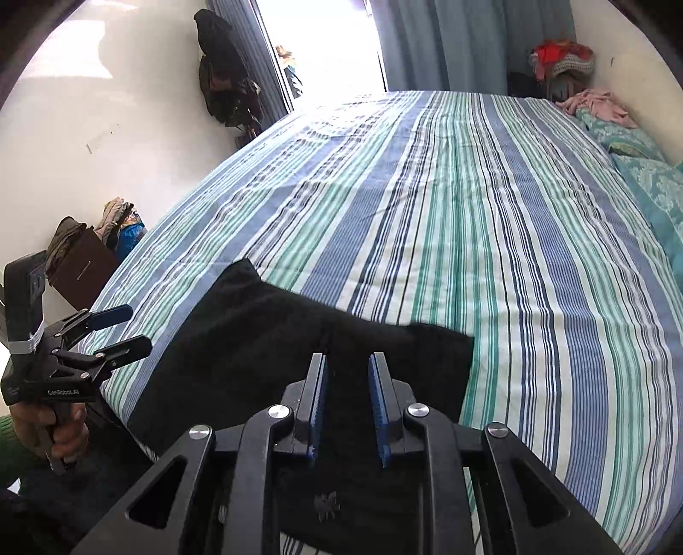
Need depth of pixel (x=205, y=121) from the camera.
Roughly 1.843 m.
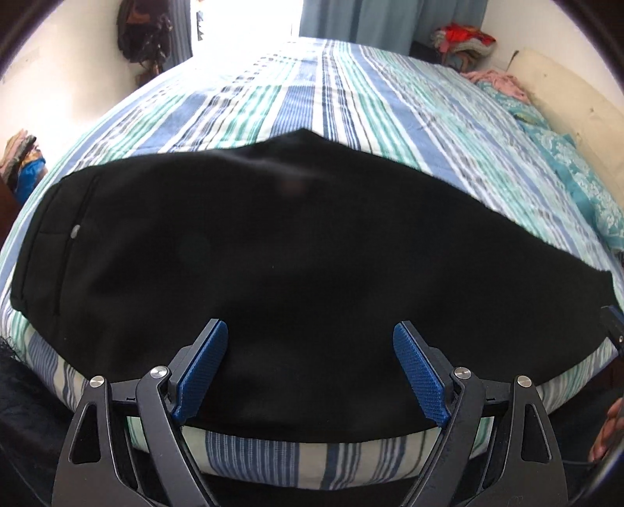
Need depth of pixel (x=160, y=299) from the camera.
Roughly 0.127 m.
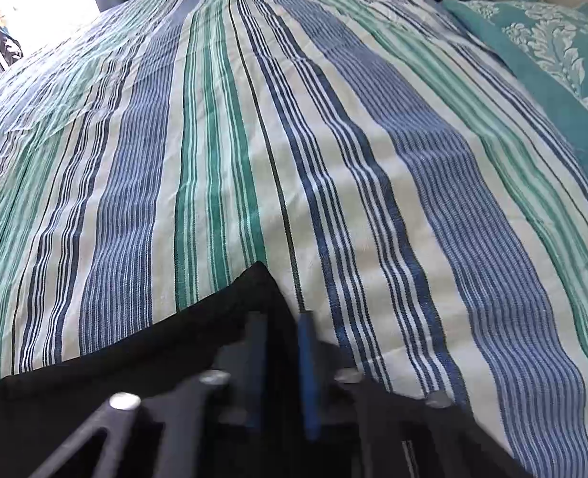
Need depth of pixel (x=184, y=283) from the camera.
Roughly 0.140 m.
